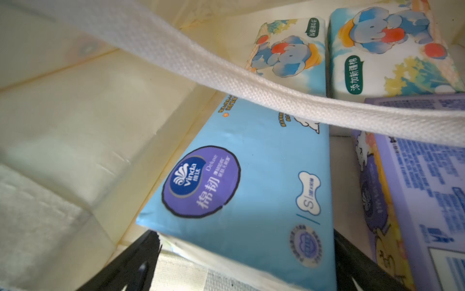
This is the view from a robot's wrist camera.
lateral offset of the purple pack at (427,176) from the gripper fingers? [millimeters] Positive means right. 96
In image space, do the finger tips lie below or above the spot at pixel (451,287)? Above.
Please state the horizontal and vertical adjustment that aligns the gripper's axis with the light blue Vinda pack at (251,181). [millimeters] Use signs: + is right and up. 8, 28
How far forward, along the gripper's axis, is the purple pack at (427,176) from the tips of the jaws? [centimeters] 0.5
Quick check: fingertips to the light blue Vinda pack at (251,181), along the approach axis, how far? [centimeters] 1.2
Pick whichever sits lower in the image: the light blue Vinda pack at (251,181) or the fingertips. The fingertips.
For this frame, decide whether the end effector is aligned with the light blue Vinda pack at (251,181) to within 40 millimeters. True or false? True.
